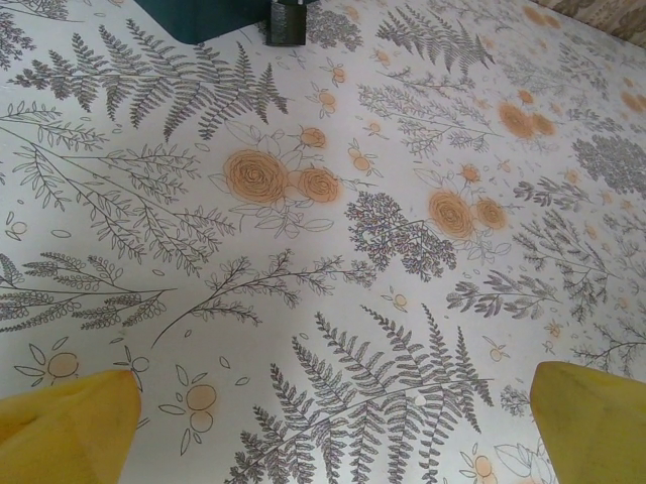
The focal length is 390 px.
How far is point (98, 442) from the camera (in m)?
0.080
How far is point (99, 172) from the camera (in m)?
0.205
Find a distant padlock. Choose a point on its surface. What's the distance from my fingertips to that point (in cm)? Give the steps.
Where the fingertips would meet: pixel (334, 386), depth ≈ 9.4 cm
Distant padlock: pixel (288, 20), depth ≈ 29.2 cm
Ahead = object depth - fingertip depth = 29.2 - 9.4 = 19.8 cm
Right of the fingertips ≈ -3.0 cm
Down from the fingertips ≈ -20.0 cm
Distance = sqrt(ahead^2 + right^2 + down^2) = sqrt(19.8^2 + (-3.0)^2 + (-20.0)^2) = 28.3 cm
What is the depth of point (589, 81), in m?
0.520
